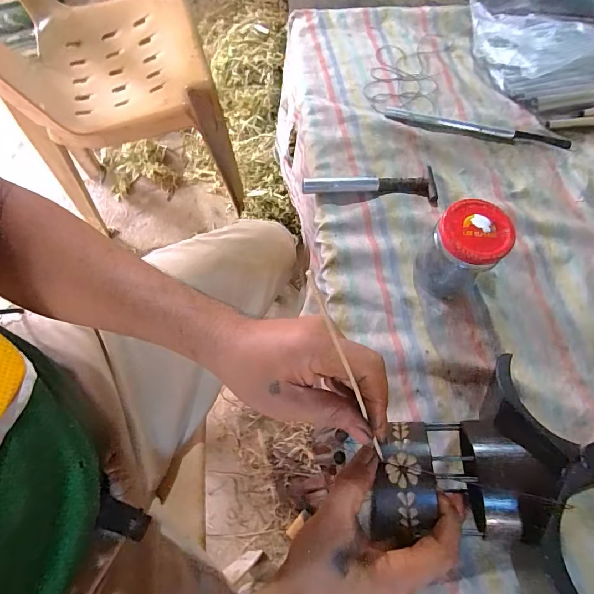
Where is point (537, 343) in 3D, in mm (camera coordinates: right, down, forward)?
(250, 48, 400)

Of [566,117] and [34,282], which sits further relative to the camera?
[566,117]

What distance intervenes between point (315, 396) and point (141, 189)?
3.425 ft

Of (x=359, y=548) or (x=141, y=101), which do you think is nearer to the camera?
(x=359, y=548)

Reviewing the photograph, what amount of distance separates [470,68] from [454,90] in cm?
5.0

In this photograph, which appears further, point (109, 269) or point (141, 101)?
point (141, 101)

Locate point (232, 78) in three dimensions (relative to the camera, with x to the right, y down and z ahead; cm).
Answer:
(-17.9, -60.3, 105.2)

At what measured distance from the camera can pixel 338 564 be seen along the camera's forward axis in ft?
0.861

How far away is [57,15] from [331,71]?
2.225 ft

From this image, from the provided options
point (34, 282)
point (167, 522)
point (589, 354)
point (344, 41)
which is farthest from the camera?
point (344, 41)

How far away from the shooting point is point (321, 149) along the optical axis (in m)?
0.493

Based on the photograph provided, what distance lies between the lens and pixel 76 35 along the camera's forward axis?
818 millimetres

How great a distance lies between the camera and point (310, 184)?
0.457m

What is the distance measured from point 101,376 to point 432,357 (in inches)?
13.77

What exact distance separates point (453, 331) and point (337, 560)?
24.3 centimetres

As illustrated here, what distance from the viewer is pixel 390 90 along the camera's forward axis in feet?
1.745

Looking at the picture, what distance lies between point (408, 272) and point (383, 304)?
52 mm

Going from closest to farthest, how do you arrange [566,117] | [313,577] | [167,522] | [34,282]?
[313,577] → [34,282] → [167,522] → [566,117]

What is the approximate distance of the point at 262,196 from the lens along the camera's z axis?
39.69 inches

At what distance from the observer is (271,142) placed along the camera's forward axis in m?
1.000

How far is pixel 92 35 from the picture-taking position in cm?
81.8

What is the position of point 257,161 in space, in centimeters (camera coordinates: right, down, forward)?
(-10.4, -36.1, 101.6)

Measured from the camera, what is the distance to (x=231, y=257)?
1.662 feet
